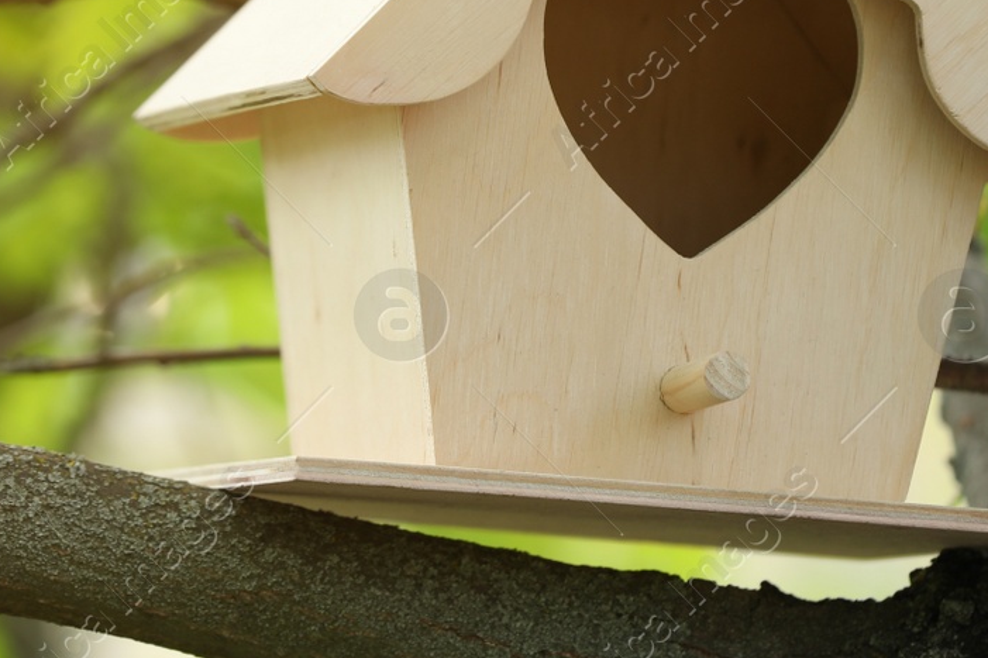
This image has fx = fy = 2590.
Query: If you measured straight from the heart-shaped entrance hole at [698, 79] to the birdhouse side wall at [348, 282] with a ruler, what would you get in centimeters? Format: JSON
Result: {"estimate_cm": 10.7}
Query: How far does the heart-shaped entrance hole at [698, 79] lie from the point of view of this shot in centimeters? Format: JSON
Result: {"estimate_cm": 53.7}
